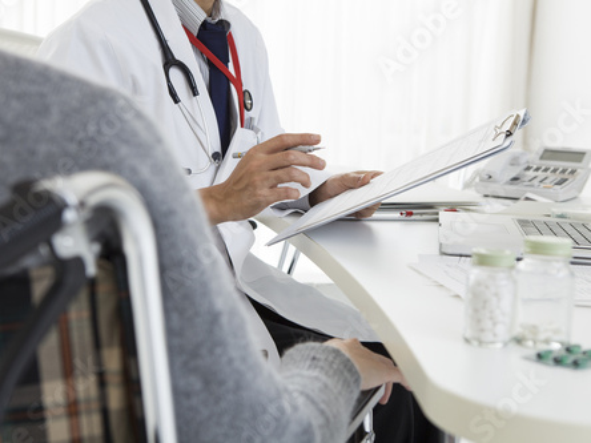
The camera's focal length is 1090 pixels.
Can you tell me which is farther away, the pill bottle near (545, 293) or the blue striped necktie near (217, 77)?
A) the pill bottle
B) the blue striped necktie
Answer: B
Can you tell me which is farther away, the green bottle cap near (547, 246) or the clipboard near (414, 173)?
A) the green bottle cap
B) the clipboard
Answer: B
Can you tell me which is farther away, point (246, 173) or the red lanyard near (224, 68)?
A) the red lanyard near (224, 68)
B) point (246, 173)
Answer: A
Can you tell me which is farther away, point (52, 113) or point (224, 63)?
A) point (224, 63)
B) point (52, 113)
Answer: A
